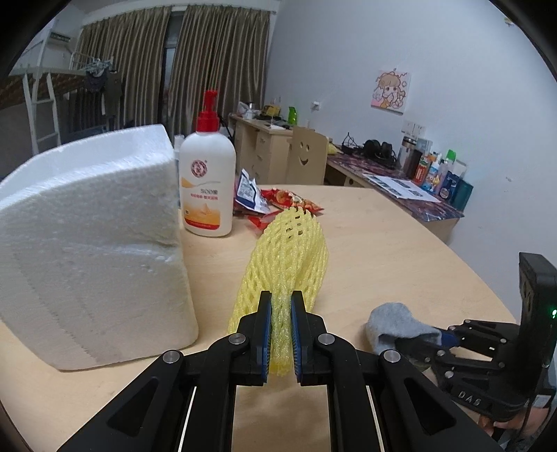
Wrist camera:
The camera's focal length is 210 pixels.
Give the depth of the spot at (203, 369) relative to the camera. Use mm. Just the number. 60
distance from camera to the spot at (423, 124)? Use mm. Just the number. 875
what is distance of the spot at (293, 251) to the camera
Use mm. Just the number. 138
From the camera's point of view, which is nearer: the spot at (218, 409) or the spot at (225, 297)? spot at (218, 409)
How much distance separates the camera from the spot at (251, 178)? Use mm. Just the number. 414
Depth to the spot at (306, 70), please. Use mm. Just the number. 1745
